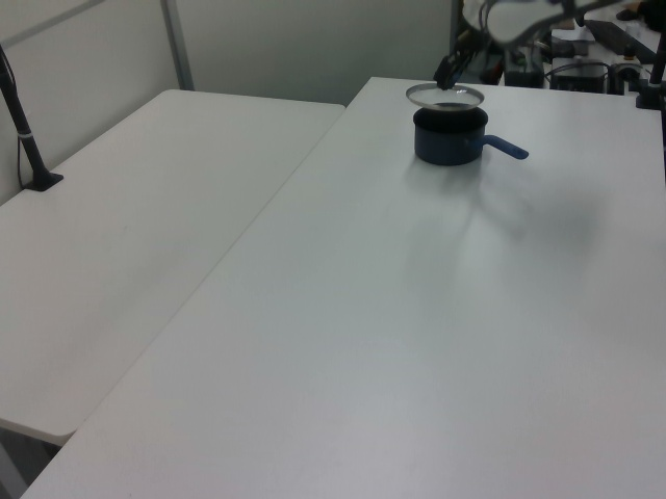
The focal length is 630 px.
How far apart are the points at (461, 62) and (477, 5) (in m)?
0.138
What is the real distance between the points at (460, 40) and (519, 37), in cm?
20.9
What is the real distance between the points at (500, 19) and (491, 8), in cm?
2.6
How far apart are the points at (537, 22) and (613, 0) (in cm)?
12.1
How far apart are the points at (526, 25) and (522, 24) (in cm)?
0.5
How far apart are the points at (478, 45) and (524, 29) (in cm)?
20.4
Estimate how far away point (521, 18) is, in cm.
105.2
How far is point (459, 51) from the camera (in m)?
1.285
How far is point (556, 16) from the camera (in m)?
1.022
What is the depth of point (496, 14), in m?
1.074
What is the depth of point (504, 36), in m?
1.087
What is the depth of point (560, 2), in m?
1.006
